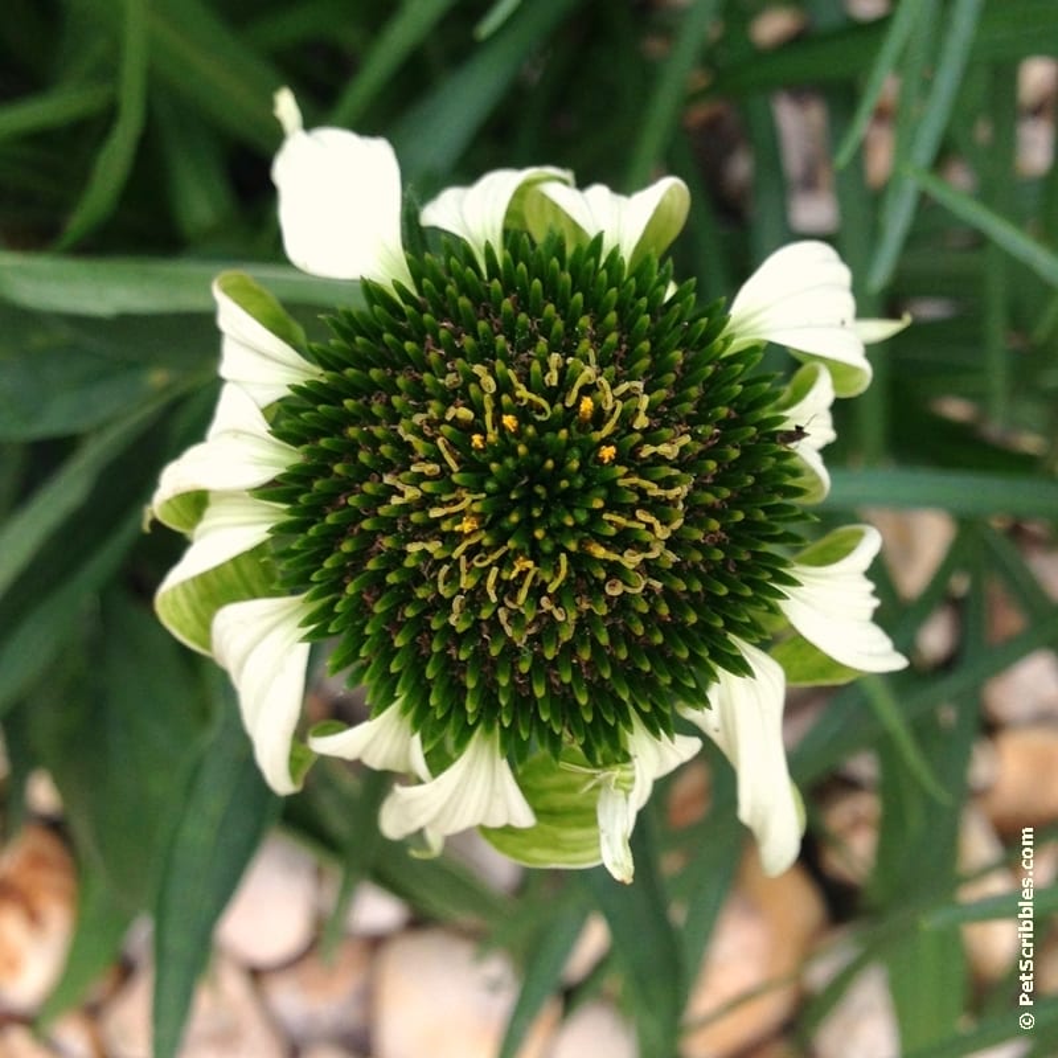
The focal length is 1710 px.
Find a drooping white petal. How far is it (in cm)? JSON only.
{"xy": [755, 754], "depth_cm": 12.2}
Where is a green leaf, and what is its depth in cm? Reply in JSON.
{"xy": [127, 749], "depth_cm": 19.3}
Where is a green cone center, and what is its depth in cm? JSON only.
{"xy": [534, 499], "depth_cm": 11.7}
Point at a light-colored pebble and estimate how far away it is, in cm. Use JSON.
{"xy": [271, 907], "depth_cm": 24.0}
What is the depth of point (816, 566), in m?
0.123
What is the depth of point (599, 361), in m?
0.118
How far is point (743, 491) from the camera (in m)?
0.120
